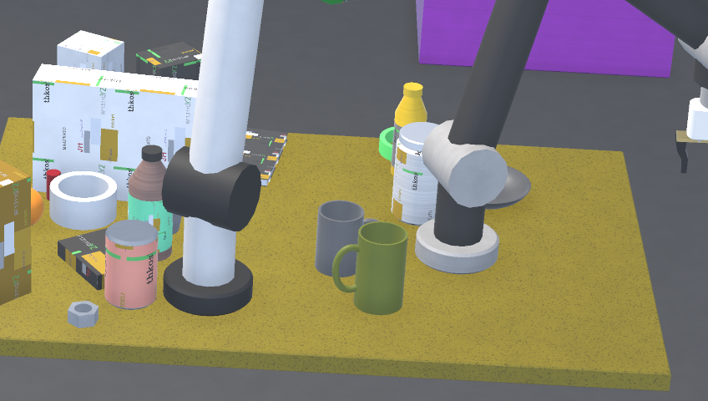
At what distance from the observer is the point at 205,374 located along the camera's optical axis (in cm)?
471.4

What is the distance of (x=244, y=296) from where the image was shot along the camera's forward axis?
3.464 metres

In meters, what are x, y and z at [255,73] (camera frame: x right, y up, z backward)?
(-0.243, 0.310, -5.963)

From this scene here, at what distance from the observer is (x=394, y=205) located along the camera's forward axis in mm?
3736

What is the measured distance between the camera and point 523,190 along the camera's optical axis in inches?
150.27

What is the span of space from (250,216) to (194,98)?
289mm

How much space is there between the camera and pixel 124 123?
3.682m

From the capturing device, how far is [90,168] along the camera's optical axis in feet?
12.219

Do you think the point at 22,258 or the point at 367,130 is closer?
the point at 22,258

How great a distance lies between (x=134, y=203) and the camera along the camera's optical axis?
3543 millimetres

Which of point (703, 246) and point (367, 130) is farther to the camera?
point (367, 130)

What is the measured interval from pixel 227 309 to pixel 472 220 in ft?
1.320

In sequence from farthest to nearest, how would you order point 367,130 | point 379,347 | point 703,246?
point 367,130, point 703,246, point 379,347

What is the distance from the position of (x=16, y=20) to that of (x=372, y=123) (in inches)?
40.32

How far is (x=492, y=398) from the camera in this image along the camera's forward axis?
15.419 ft

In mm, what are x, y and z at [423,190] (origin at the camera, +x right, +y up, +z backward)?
(106, 15, -3696)

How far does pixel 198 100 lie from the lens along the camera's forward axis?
336.9 centimetres

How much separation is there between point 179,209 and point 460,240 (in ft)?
1.472

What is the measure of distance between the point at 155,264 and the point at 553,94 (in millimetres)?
2655

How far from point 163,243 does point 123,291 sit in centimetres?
15.9

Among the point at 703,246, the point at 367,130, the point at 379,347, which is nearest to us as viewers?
the point at 379,347

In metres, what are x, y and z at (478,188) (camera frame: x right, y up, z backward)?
(0.182, 0.018, -3.550)
